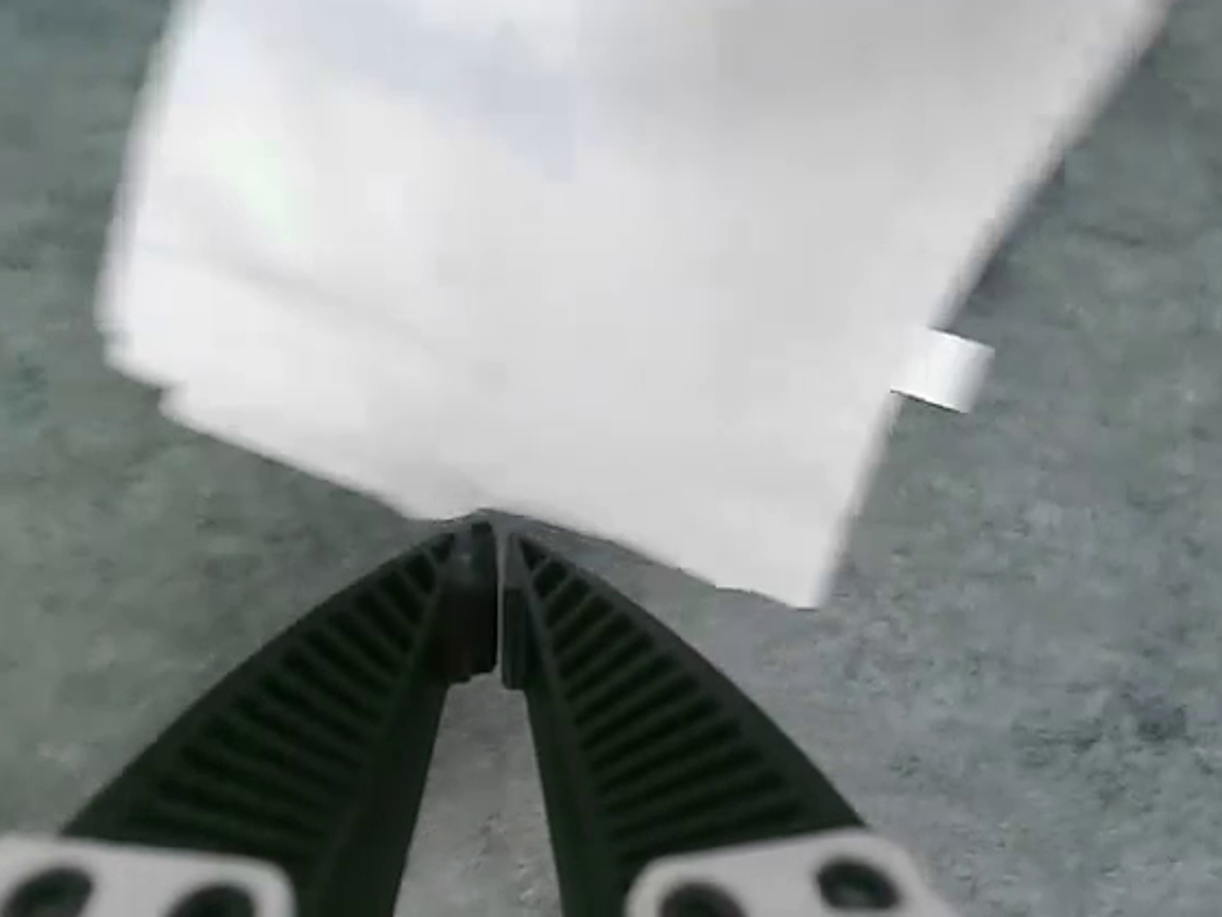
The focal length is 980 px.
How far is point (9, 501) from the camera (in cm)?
22.4
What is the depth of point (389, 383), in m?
0.199
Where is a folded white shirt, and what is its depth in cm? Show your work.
Position in the image: (585, 199)
Edge pixels: (165, 38), (1000, 236)
Size in pixels = sqrt((1000 - 165)**2 + (236 - 38)**2) = 858 px
Real size ~ 17.1 cm
Distance = focal length * real size / size in pixels = 980 * 17.1 / 858 = 19.5 cm
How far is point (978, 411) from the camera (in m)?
0.222
